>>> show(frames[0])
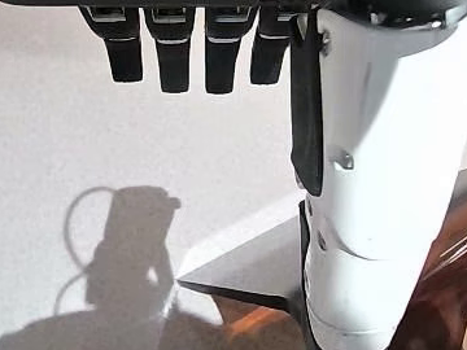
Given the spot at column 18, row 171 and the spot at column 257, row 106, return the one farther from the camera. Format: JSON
{"estimate": "spot at column 257, row 106"}
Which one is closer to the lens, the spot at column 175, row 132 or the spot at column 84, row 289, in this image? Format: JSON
{"estimate": "spot at column 84, row 289"}
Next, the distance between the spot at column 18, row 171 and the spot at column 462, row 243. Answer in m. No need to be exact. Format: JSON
{"estimate_m": 0.57}
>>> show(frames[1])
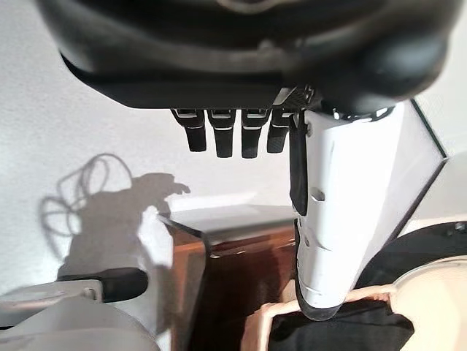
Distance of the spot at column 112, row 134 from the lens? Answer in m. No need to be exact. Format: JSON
{"estimate_m": 0.59}
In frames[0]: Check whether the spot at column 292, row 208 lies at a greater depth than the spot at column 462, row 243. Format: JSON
{"estimate": true}
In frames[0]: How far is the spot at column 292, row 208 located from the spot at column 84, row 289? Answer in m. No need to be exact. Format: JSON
{"estimate_m": 0.34}
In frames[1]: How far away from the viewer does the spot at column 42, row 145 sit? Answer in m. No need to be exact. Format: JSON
{"estimate_m": 0.52}
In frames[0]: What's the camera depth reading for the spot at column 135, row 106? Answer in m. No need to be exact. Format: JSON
{"estimate_m": 0.70}
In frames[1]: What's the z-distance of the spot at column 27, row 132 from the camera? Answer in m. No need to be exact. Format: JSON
{"estimate_m": 0.52}
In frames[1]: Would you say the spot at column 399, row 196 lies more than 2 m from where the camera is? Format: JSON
{"estimate": false}
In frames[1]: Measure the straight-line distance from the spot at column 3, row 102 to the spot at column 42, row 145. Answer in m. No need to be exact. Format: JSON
{"estimate_m": 0.12}
